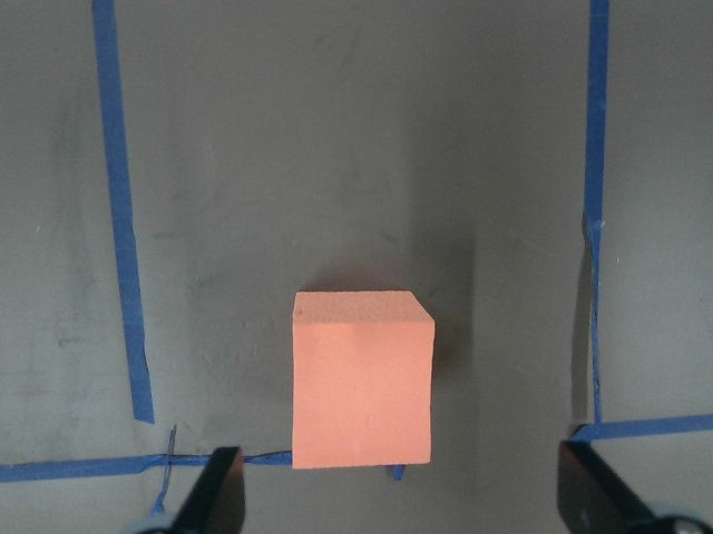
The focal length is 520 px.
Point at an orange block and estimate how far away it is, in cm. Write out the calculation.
Pixel: (362, 349)
Endpoints: (294, 379), (430, 379)
Size in the image = 430 - 294 = 136 px
Real size ~ 5.6 cm
Distance = focal length * real size / size in the image = 520 * 5.6 / 136 = 21.4 cm
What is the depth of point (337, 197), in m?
0.255
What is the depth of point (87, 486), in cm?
27.0
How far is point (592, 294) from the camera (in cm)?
27.5
